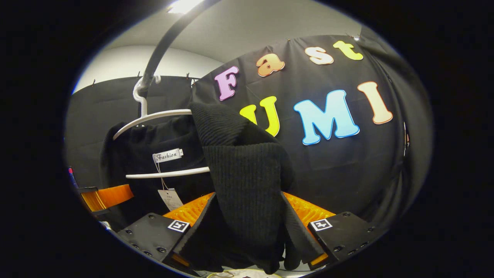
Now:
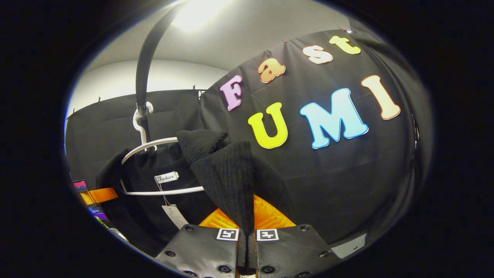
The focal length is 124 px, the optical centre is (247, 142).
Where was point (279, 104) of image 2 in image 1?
[274, 98]
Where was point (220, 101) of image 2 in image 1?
[213, 90]
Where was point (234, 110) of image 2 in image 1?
[226, 100]
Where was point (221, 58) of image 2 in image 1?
[219, 49]
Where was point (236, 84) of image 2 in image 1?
[232, 75]
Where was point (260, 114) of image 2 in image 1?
[253, 106]
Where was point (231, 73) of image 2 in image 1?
[228, 64]
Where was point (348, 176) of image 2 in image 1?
[336, 174]
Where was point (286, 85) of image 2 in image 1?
[283, 81]
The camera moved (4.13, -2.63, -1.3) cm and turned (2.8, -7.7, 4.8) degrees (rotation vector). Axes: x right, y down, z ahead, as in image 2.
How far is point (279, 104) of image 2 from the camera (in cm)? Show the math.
In image 1: (274, 98)
Lens distortion: too large to triangulate
Estimated depth ~ 77.8 cm
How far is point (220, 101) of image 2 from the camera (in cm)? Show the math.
In image 1: (213, 90)
Lens distortion: too large to triangulate
Estimated depth ~ 115.3 cm
